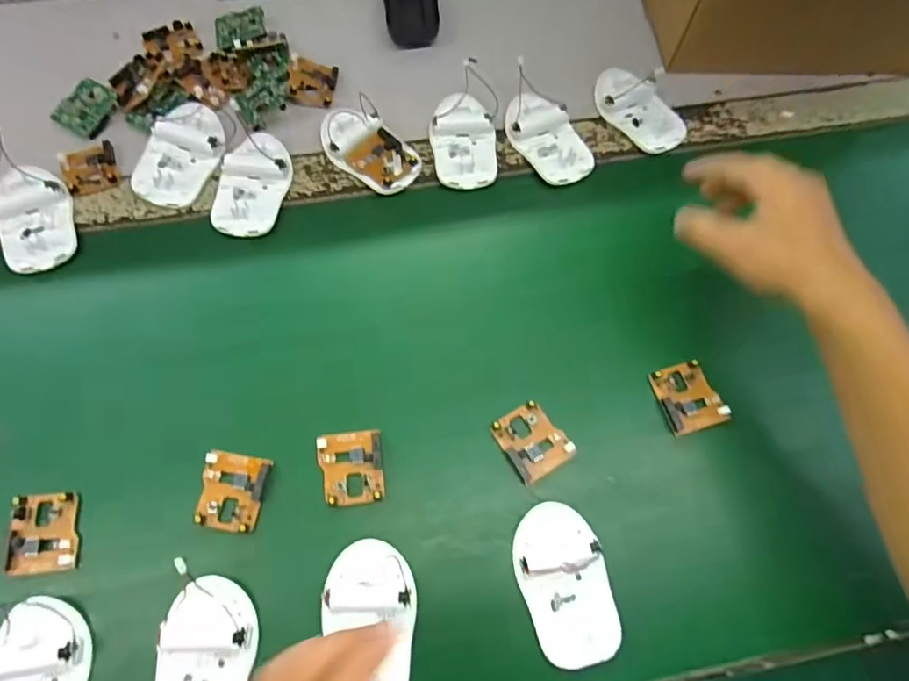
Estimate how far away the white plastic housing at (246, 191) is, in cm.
47.0
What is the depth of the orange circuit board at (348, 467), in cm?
39.5
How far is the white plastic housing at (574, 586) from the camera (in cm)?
36.7
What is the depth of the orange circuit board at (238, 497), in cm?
38.6
